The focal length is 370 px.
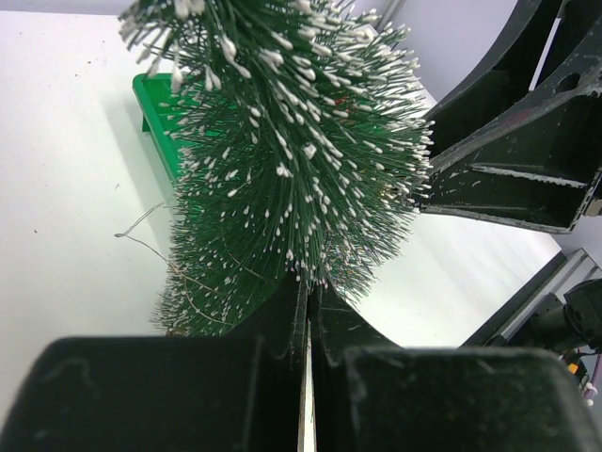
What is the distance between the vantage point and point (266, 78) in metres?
0.098

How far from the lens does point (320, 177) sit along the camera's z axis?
11.8cm

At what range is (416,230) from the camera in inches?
23.87

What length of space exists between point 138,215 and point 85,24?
346 millimetres

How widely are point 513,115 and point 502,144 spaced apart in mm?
13

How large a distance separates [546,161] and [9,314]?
421mm

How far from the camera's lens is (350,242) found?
14.0 centimetres

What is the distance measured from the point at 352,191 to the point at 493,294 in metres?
0.571

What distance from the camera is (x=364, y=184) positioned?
0.425 feet

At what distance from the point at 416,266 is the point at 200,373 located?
56.2 centimetres

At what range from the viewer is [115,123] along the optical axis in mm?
477

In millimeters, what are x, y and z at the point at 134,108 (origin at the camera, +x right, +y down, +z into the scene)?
(-237, -163, 503)

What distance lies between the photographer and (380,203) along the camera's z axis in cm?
13.9

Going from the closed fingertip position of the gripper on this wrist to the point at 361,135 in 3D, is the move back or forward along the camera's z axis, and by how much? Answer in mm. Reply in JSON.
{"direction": "back", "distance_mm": 27}

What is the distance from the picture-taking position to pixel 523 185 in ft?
0.559

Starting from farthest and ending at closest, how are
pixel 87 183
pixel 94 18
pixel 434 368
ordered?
pixel 94 18 → pixel 87 183 → pixel 434 368

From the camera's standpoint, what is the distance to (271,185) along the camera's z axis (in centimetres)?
12.7

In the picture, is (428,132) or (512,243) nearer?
(428,132)

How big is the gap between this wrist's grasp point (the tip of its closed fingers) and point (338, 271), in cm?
1.2

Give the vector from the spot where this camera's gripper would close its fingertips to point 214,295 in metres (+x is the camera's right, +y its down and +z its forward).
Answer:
(-0.043, 0.012, 0.020)

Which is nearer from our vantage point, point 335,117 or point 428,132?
point 335,117

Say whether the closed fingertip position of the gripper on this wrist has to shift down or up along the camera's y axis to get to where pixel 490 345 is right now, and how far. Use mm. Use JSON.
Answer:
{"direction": "down", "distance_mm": 153}

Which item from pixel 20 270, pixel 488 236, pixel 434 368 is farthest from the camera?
pixel 488 236

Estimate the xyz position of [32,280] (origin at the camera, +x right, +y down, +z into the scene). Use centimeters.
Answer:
(-26.1, 5.1, 34.7)

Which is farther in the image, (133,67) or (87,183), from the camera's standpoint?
(133,67)

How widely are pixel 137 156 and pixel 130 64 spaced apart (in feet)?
0.590

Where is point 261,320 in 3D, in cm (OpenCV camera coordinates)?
(-1.1, 2.2, 8.8)
